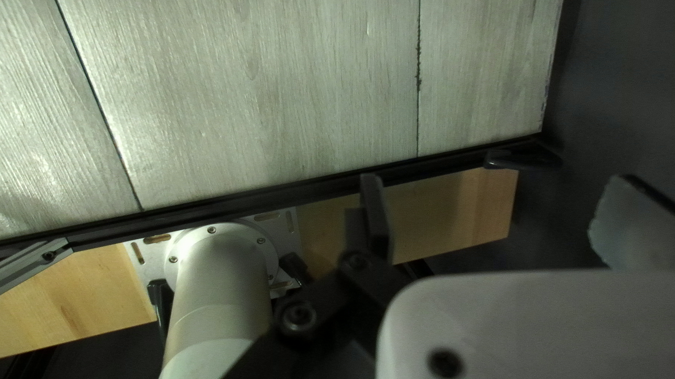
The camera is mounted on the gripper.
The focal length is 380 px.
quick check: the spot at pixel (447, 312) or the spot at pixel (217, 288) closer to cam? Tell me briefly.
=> Closer: the spot at pixel (447, 312)
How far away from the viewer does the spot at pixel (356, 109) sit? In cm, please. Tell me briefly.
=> Roughly 38.8 centimetres from the viewpoint.
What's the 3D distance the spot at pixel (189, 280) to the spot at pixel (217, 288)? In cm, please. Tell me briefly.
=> My estimate is 4.2 centimetres.
